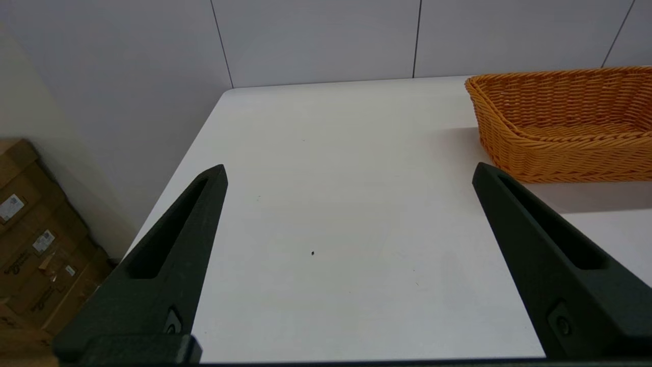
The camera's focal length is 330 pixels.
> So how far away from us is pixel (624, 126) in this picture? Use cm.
50.3 centimeters
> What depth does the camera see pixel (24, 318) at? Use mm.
792 millimeters
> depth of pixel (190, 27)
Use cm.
61.6 centimeters
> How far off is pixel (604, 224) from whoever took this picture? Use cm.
37.9 centimeters
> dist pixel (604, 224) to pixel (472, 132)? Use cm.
22.7 centimeters
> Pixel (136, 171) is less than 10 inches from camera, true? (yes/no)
No
